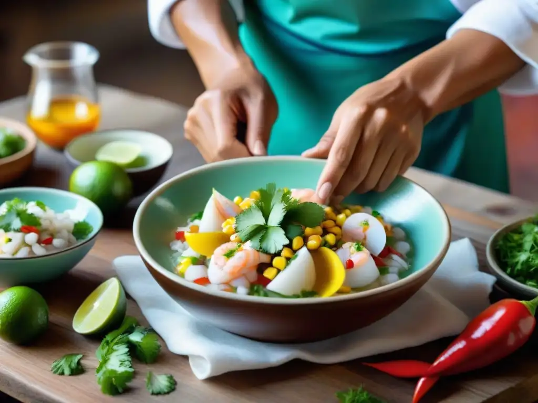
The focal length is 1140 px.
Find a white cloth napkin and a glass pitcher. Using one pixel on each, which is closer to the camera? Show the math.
White cloth napkin: pixel (377, 338), depth ≈ 94.3 cm
Glass pitcher: pixel (62, 91), depth ≈ 134.3 cm
Compare the depths: 94.3 < 134.3
Closer: white cloth napkin
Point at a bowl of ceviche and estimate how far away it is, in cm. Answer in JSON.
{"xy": [286, 248], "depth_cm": 93.4}
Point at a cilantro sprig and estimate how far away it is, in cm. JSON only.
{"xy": [276, 220], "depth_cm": 95.2}
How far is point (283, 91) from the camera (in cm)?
137.9
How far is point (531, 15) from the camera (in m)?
1.113
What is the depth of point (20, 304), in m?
0.935
